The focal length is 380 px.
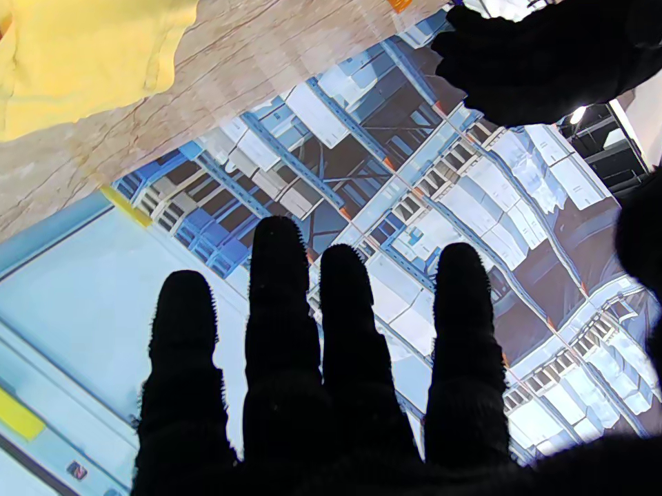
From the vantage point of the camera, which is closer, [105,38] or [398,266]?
[105,38]

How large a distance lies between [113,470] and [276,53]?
480mm

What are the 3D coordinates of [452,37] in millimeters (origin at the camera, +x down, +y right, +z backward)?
(-144, 83, -250)

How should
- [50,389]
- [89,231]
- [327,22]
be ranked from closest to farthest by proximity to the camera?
[50,389] → [89,231] → [327,22]

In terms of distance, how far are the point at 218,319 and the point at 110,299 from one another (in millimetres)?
115

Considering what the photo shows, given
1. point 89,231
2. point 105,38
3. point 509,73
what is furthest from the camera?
point 89,231

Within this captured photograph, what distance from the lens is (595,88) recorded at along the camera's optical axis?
0.679 feet

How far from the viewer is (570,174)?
0.944 m

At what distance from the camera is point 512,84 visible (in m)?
0.224

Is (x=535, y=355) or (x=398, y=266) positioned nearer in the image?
(x=398, y=266)

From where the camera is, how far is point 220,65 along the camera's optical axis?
0.387 m

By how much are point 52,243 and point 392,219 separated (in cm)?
44.9

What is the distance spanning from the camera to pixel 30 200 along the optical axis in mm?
364

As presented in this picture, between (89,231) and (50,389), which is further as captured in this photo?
(89,231)

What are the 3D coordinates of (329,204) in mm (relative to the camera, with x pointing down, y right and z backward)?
(-67, 0, -579)

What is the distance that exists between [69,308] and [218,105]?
28.1 centimetres

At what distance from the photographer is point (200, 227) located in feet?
1.600

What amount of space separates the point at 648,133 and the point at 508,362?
2.178 meters

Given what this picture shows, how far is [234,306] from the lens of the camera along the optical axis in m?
0.472

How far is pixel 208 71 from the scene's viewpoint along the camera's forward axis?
38.0cm

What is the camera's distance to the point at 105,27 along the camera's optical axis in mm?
241

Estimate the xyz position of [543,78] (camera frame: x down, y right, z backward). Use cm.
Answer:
(-10.2, 12.7, -21.6)

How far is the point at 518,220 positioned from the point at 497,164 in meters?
0.133
